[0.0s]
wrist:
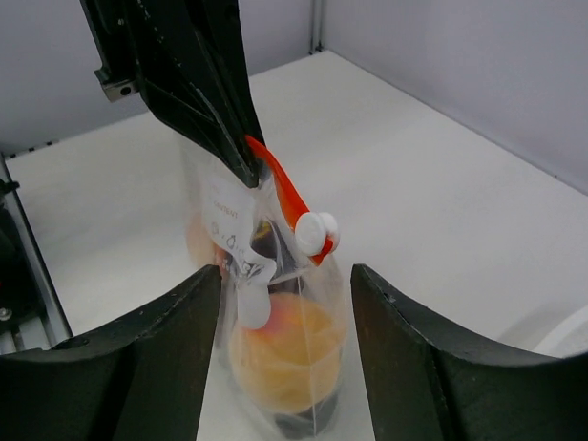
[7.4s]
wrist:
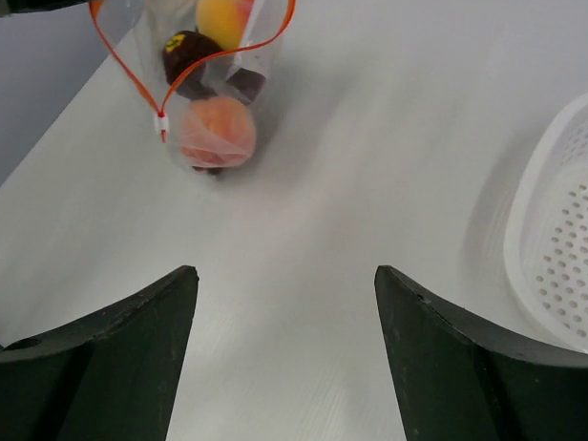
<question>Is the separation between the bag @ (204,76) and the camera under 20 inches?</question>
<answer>Yes.</answer>
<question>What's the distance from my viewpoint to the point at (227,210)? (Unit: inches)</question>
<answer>Approximately 18.2 inches.</answer>
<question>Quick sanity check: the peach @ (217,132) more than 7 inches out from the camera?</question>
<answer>Yes.</answer>
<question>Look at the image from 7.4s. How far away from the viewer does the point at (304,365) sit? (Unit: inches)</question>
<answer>14.1 inches or so.</answer>
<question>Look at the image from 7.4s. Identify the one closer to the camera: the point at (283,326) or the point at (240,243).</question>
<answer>It's the point at (283,326).</answer>
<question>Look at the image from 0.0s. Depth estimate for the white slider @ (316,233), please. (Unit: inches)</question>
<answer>That's 5.0 inches.</answer>
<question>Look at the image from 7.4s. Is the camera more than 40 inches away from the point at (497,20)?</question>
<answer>No.</answer>
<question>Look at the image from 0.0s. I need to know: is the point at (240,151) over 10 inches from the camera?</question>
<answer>No.</answer>
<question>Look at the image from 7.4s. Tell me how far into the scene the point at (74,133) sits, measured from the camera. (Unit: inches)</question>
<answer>Close to 24.2 inches.</answer>
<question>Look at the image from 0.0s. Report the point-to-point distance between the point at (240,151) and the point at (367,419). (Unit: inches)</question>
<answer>About 11.9 inches.</answer>
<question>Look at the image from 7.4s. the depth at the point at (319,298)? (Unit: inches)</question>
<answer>15.1 inches or so.</answer>
